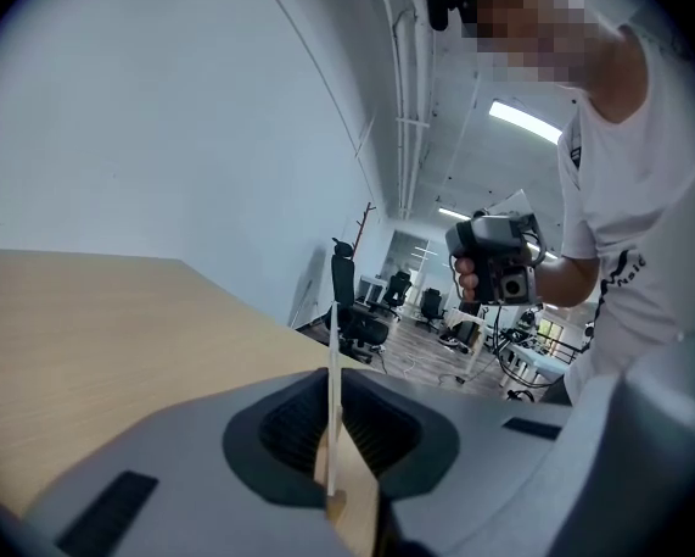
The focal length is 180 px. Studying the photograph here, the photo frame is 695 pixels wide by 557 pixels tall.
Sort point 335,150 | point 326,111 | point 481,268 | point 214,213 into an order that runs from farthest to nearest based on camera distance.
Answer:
point 335,150 > point 326,111 > point 214,213 > point 481,268

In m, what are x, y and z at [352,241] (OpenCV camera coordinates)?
(0.075, -0.541, 2.688)

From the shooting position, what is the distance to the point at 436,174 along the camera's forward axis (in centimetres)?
355.6

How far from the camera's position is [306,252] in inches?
62.22

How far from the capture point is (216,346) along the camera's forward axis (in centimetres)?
27.3

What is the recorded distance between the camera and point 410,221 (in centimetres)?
430.4

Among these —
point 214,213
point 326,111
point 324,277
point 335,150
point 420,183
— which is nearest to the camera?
point 214,213

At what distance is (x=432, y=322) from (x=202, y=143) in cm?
490.2

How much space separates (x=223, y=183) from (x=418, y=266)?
431.1 cm

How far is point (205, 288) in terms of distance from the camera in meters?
0.464

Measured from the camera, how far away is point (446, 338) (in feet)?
12.099

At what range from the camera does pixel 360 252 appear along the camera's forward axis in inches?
131.94

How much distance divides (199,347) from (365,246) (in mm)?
3399

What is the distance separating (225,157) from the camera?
0.608 m

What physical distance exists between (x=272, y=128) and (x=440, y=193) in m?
4.353

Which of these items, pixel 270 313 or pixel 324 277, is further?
pixel 324 277

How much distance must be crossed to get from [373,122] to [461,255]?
238.9 centimetres

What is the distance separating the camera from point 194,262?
65.6 centimetres

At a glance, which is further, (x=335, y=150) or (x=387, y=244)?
(x=387, y=244)

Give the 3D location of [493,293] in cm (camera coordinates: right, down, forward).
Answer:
(19.7, 2.0, 21.4)

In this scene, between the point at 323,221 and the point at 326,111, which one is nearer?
the point at 326,111

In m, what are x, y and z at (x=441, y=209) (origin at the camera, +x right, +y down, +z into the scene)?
(2.077, -1.517, 3.712)

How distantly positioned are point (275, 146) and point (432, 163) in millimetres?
3669
